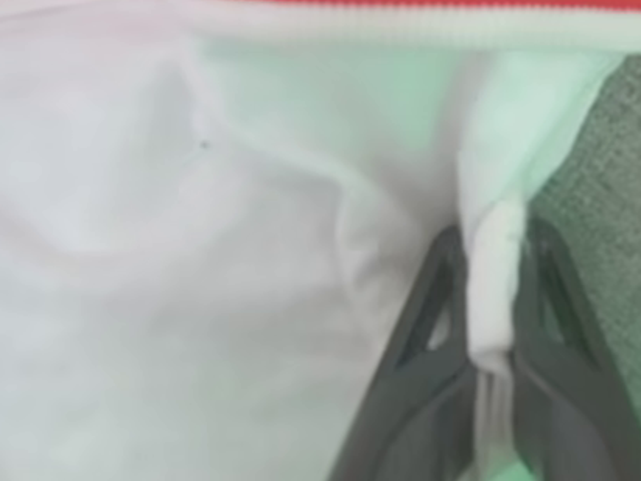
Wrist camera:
**Question:** Find the distance between the point at 13,7 and the camera. In cm, please. Answer in JSON.
**Answer:** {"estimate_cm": 10.3}

**Question:** How far off is the point at 413,21 from whoever took this picture in cm? Answer in JSON.
**Answer:** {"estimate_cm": 6.7}

**Question:** What's the distance from my viewpoint to the point at 568,279 in cm? Answer in JSON.
**Answer:** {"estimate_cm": 7.8}

